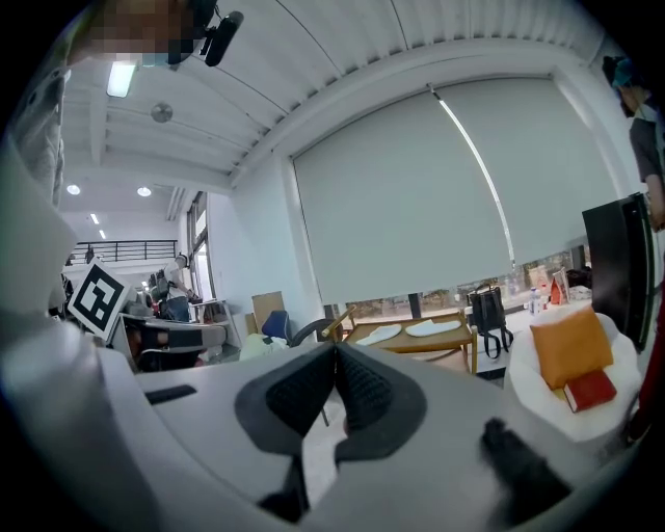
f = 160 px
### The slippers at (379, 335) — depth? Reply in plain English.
In this image, the depth of the slippers at (379, 335) is roughly 0.80 m.

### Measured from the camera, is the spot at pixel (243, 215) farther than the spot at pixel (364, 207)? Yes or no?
Yes.

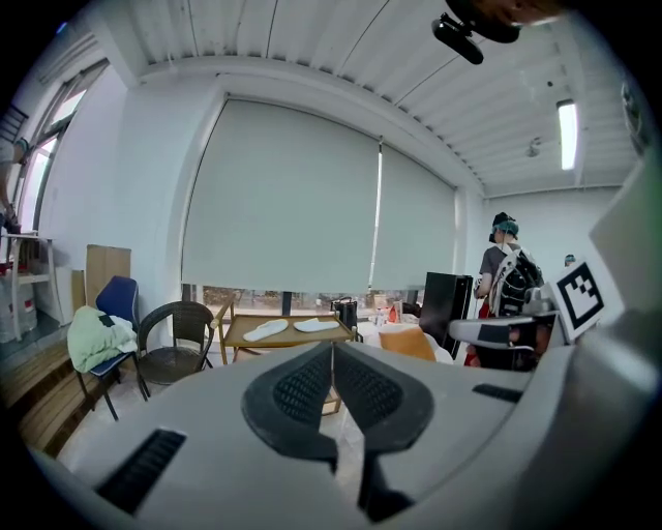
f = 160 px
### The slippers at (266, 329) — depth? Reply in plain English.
In this image, the depth of the slippers at (266, 329) is roughly 0.75 m.

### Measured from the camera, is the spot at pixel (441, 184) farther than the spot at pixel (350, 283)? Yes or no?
Yes.

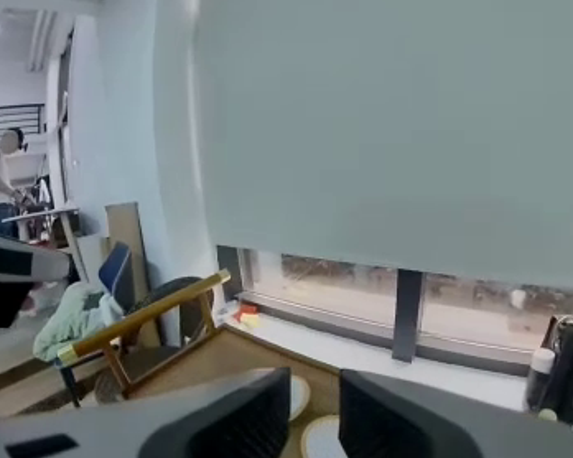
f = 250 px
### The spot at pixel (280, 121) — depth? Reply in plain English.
In this image, the depth of the spot at pixel (280, 121) is roughly 0.82 m.

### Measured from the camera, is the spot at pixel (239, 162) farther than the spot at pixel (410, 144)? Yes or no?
Yes.

